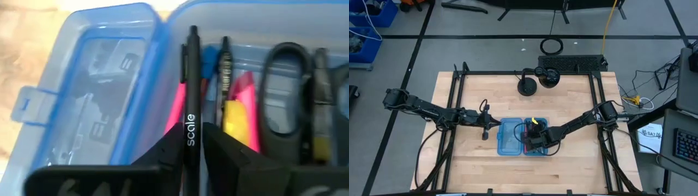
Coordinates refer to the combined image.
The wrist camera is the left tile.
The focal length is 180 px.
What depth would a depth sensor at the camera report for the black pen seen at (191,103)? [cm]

~9.4 cm.

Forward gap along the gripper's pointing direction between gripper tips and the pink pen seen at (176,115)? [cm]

~1.2 cm.

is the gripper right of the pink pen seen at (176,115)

Yes.

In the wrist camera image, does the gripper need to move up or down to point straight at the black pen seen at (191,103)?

Up.

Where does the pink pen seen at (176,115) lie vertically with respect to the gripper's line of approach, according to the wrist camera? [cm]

Up 0.3 cm.

